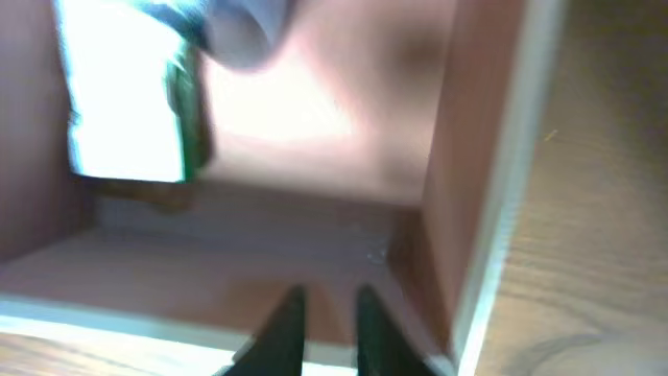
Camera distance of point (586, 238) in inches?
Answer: roughly 7.5 inches
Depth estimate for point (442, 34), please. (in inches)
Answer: roughly 6.8 inches
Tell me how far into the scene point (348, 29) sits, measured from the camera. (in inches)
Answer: roughly 6.8 inches
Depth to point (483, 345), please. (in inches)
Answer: roughly 8.1 inches
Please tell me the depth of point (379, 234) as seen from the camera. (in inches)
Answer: roughly 7.7 inches
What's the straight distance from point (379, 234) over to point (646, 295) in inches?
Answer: roughly 6.3 inches
